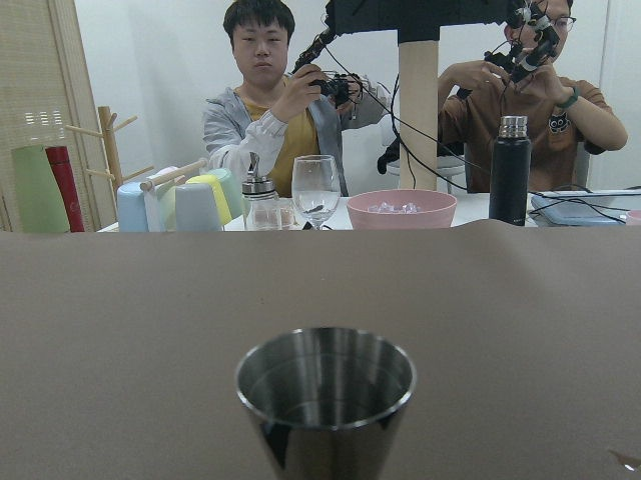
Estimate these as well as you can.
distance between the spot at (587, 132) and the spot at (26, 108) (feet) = 6
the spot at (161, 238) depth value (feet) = 2
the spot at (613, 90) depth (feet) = 7
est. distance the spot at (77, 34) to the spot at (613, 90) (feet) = 8
